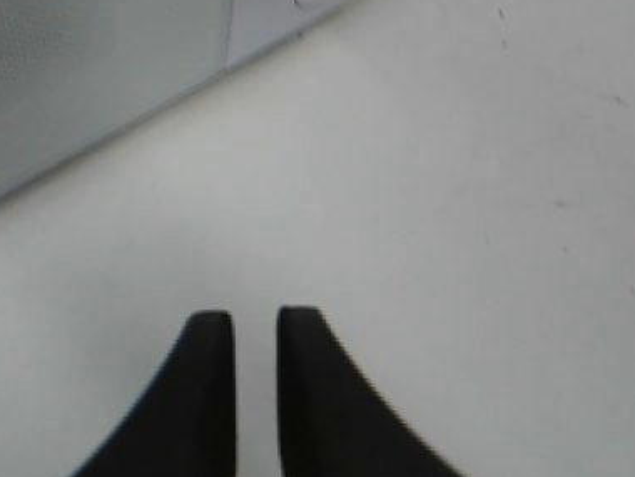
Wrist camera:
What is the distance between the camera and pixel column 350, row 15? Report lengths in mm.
Approx. 358mm

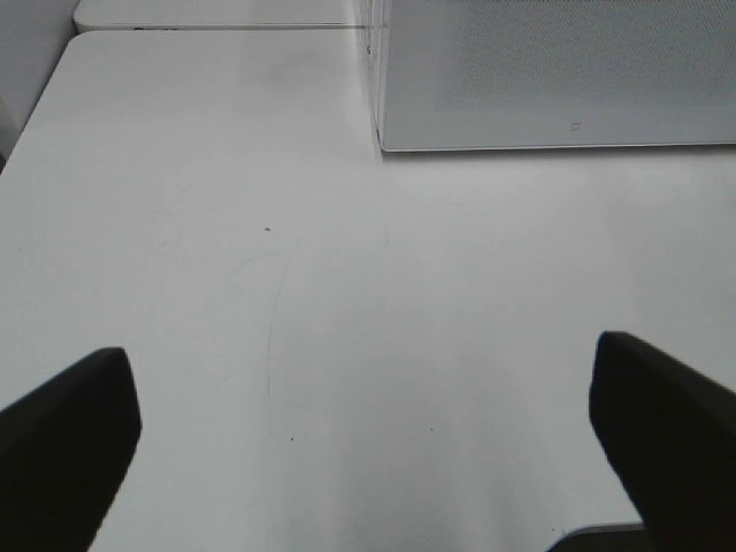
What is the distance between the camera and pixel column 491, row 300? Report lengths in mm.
Approx. 444mm

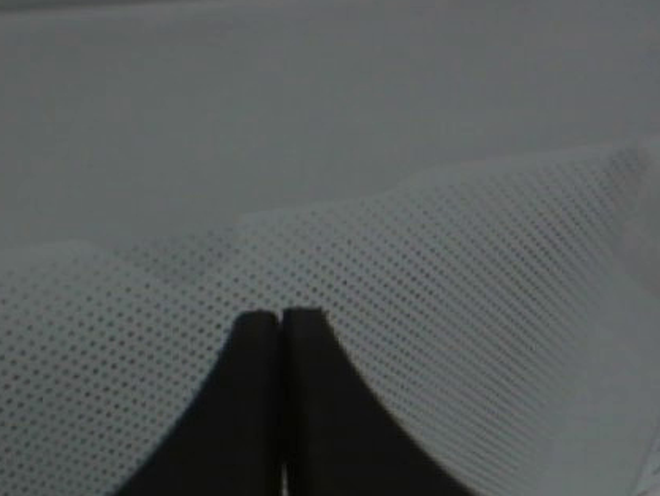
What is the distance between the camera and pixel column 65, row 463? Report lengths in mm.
Approx. 144mm

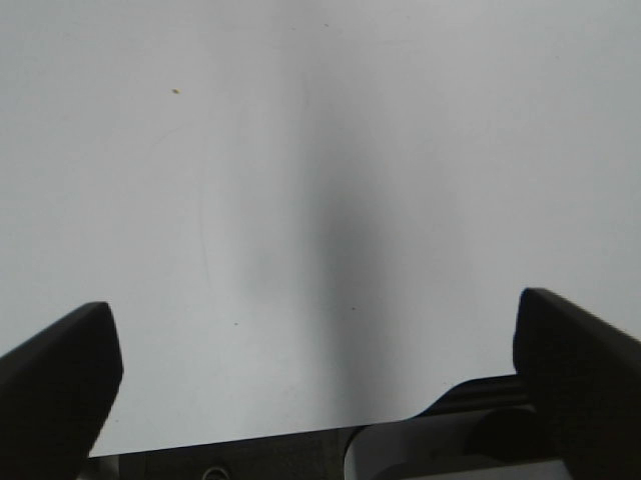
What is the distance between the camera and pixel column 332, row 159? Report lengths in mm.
Approx. 390mm

